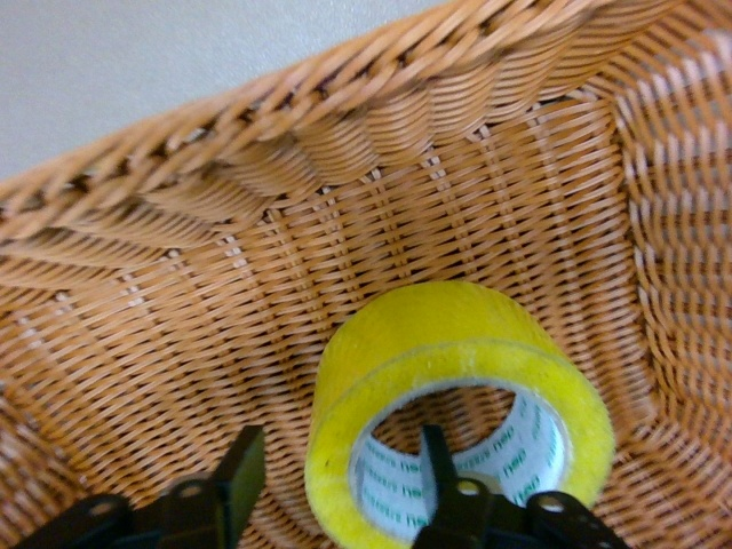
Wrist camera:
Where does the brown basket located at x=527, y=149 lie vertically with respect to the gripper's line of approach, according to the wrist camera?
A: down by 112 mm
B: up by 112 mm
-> B: up by 112 mm
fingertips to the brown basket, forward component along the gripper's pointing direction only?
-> 16 mm.
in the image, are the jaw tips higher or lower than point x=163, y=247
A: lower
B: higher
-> A: lower
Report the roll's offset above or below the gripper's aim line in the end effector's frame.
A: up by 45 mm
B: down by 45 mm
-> A: up by 45 mm
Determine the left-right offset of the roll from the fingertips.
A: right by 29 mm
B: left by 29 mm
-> A: right by 29 mm
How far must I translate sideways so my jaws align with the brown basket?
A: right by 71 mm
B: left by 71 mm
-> A: right by 71 mm
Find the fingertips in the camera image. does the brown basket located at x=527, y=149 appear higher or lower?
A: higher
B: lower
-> A: higher
